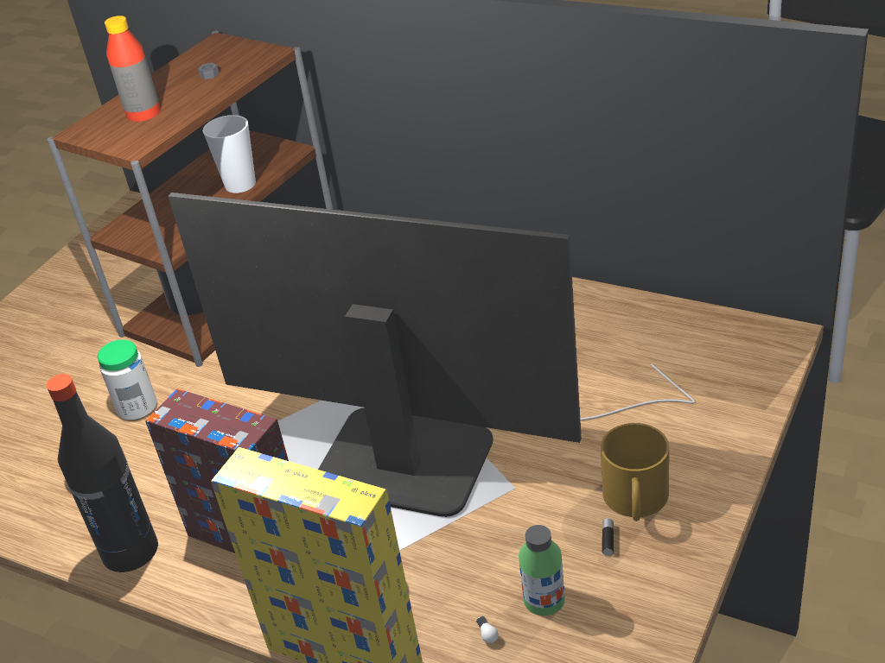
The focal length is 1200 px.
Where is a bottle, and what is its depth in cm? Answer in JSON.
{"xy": [541, 572], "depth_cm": 139.1}
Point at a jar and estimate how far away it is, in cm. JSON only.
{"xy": [126, 379], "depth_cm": 175.0}
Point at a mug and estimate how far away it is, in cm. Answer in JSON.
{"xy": [639, 483], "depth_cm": 150.5}
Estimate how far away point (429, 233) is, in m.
1.39
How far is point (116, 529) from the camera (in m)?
1.52
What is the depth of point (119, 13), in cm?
206.5
